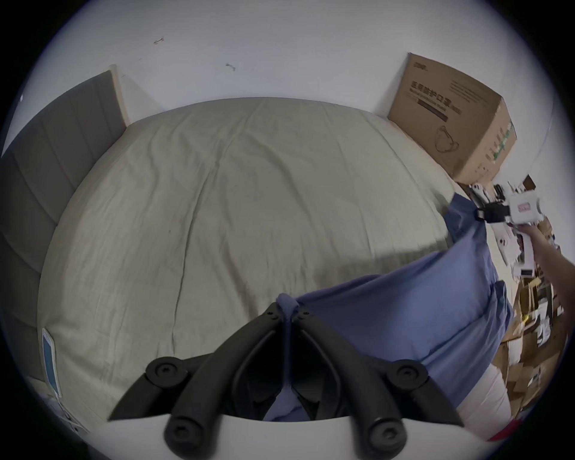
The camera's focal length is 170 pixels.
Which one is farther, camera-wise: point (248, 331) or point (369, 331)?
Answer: point (369, 331)
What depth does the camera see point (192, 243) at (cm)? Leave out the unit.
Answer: 20.9
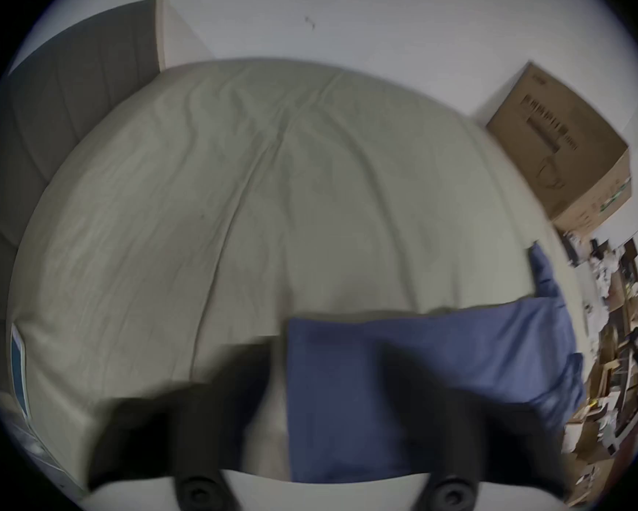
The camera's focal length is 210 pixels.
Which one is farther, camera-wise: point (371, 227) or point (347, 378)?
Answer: point (371, 227)
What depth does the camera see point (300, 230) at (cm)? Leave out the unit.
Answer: 19.5
